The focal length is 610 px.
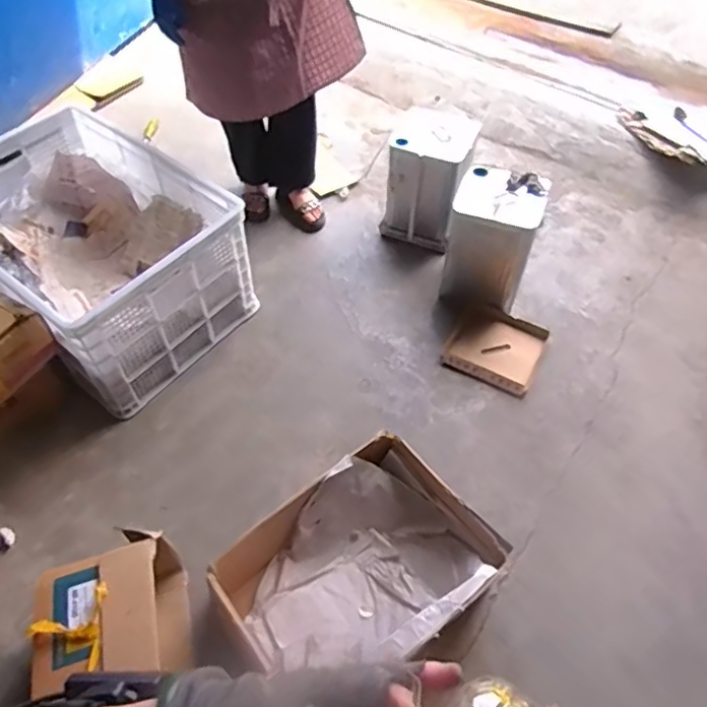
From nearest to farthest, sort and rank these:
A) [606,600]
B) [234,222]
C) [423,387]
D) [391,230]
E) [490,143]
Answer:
[606,600] < [234,222] < [423,387] < [391,230] < [490,143]

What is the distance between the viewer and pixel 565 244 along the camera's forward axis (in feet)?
6.820

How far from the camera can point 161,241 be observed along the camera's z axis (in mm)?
1796

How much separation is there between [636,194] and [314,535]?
171.1 centimetres

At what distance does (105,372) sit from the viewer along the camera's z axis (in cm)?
151.0

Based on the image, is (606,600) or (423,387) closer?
(606,600)

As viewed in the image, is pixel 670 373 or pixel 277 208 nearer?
pixel 670 373

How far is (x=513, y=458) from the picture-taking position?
5.267 ft

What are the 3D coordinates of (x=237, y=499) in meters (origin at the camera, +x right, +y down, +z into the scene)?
(-0.300, 0.376, 1.562)

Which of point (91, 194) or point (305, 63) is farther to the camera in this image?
point (91, 194)

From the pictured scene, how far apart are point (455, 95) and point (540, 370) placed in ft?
4.599

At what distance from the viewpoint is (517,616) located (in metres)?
1.402

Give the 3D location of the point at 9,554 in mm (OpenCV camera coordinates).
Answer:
(-813, 474, 1431)

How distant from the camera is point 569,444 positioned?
5.290ft

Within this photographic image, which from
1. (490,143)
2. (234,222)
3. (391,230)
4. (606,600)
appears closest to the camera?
(606,600)

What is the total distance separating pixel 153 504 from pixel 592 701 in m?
1.092

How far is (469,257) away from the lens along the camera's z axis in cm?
178.4

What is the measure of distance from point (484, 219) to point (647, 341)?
0.637 meters

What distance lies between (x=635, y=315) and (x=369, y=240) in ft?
2.901

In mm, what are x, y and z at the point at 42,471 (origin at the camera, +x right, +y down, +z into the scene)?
(-832, 316, 1618)

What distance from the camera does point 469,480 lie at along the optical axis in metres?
1.563

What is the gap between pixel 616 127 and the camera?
7.913 feet

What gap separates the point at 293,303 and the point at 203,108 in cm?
64.3
